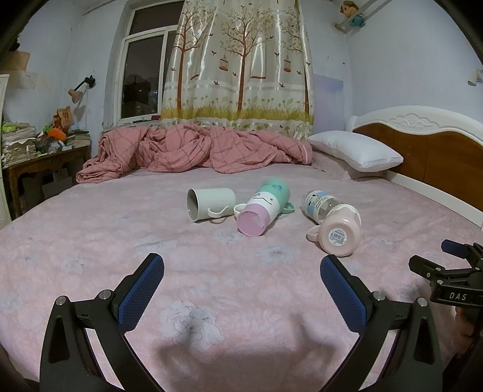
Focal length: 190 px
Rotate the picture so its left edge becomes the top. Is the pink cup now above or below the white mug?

Below

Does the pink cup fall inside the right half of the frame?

Yes

